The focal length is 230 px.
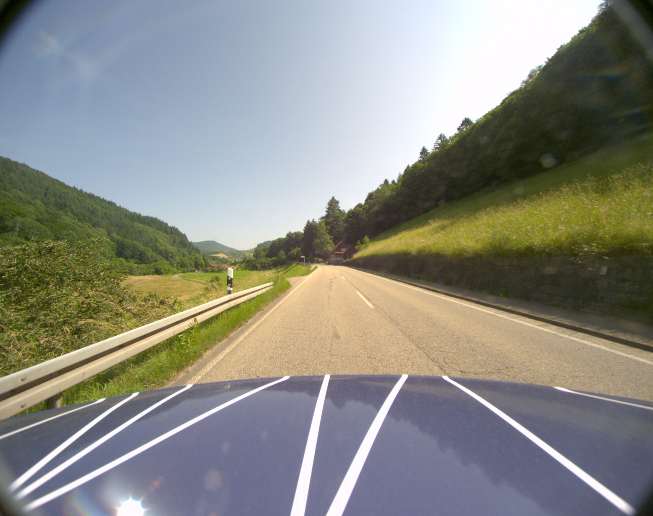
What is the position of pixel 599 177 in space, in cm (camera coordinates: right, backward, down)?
(1933, -1628, -590)

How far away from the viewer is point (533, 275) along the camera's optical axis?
767 cm

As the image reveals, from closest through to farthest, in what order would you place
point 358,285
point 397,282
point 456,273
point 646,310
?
point 646,310 < point 456,273 < point 358,285 < point 397,282

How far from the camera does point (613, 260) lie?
18.4 feet

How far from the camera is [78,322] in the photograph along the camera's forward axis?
174 inches

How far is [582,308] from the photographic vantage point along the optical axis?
6.05 metres

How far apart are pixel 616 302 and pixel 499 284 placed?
3.75 meters

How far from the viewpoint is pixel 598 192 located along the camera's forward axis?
39.1ft

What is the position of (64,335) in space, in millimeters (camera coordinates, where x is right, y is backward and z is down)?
(-4438, -3866, 1270)

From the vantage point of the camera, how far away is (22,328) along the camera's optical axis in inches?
129

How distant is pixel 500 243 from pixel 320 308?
26.4 feet

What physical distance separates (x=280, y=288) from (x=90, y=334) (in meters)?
7.48

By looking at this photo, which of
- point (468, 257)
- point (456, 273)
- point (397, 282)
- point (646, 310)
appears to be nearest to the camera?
point (646, 310)

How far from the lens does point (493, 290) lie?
9407 millimetres

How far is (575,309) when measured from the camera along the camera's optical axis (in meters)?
6.25

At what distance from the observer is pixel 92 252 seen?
646 centimetres

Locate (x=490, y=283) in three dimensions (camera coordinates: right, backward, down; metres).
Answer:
(6.86, -9.67, 0.96)

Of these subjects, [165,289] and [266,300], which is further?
[165,289]

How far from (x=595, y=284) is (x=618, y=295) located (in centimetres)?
59

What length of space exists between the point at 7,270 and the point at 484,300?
1299cm

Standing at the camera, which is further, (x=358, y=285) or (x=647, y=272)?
(x=358, y=285)

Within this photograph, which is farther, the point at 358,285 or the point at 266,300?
the point at 358,285

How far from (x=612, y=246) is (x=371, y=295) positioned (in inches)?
289
